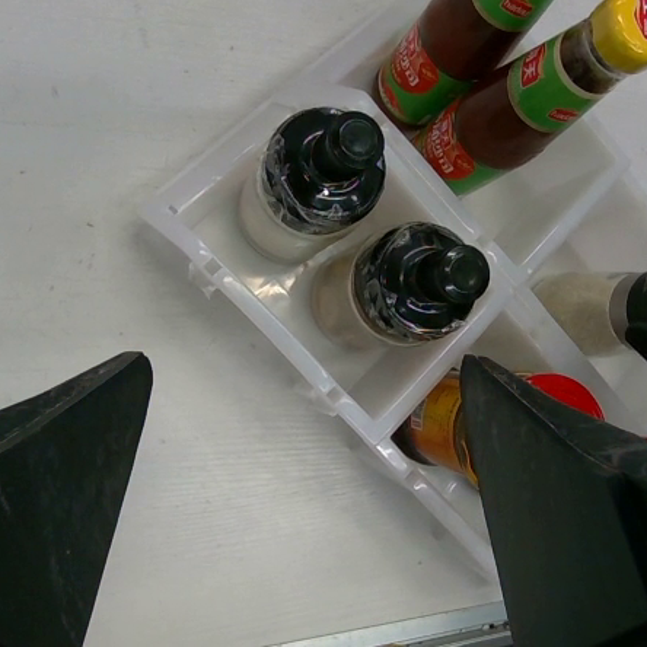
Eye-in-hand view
### Are the gripper fingertips closer than 4in to the yellow cap at [636, 21]?
[A] No [B] Yes
A

